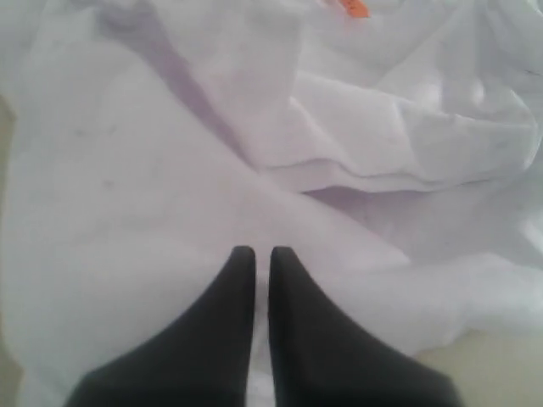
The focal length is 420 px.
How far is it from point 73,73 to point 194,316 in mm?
172

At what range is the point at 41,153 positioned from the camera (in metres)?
0.19

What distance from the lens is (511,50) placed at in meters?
0.33

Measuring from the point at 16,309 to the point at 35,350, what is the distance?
0.02m

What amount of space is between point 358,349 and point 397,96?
228mm

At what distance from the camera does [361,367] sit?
62mm

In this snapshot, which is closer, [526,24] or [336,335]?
[336,335]

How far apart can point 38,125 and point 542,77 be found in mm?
351

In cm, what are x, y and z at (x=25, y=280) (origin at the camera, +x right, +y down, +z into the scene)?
(-9.4, 3.7, 16.3)

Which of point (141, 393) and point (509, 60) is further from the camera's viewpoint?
point (509, 60)

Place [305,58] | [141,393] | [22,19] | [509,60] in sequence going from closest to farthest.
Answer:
1. [141,393]
2. [22,19]
3. [305,58]
4. [509,60]

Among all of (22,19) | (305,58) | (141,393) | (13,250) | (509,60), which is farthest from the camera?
(509,60)

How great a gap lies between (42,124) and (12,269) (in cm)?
6.7

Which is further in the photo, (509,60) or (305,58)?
(509,60)

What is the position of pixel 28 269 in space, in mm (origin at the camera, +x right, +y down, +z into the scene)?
(-94, 33, 164)

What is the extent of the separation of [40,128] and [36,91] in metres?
0.02

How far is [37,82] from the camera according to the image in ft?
0.65

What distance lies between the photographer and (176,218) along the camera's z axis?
7.58 inches

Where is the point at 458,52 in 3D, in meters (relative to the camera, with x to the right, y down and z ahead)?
(0.140, -0.099, 0.314)

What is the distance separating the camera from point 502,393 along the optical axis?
226 millimetres

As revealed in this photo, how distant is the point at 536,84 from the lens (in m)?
0.33

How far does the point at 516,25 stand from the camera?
1.101 ft

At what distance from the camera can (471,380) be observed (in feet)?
0.73
